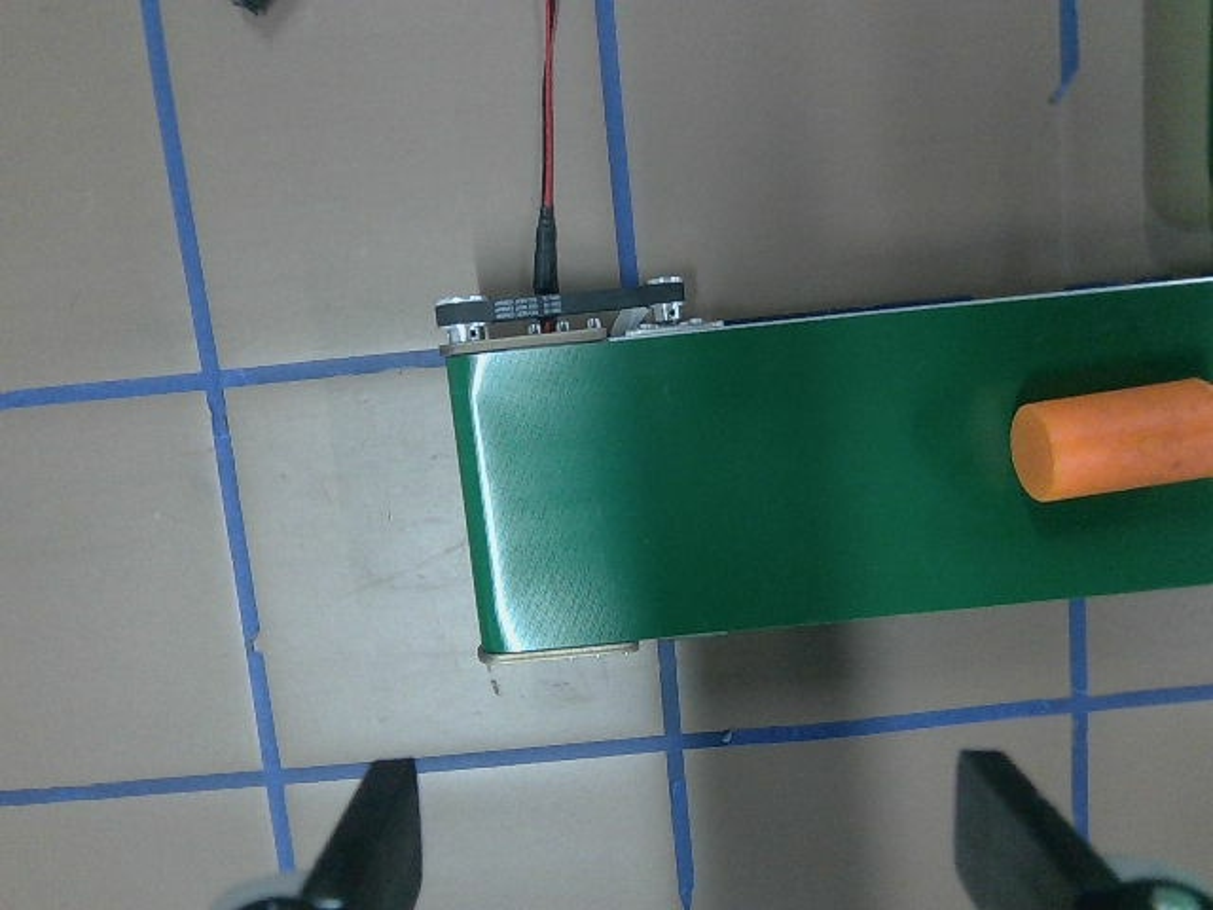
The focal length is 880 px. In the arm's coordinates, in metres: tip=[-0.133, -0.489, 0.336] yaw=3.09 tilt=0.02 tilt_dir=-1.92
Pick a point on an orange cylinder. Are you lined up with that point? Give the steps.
Orange cylinder: at (1147, 435)
Where the gripper would land: (639, 522)
Error right in the image: about 0.225 m
Error up in the image: about 0.041 m
Image right, in the arm's axes = (cos(yaw), sin(yaw)) = (cos(3.09), sin(3.09)) = (-0.999, 0.052)
Image up, in the arm's axes = (-sin(yaw), cos(yaw)) = (-0.052, -0.999)
Move = error right * image right + error up * image up = 0.225 * (-0.999, 0.052) + 0.041 * (-0.052, -0.999) = (-0.227, -0.029) m
Target = tip + move = (-0.133, -0.489) + (-0.227, -0.029) = (-0.360, -0.518) m
Distance to move = sqrt((-0.227)^2 + (-0.029)^2) = 0.229 m
Lined up (within 0.02 m)? 0.229 >= 0.02, so no
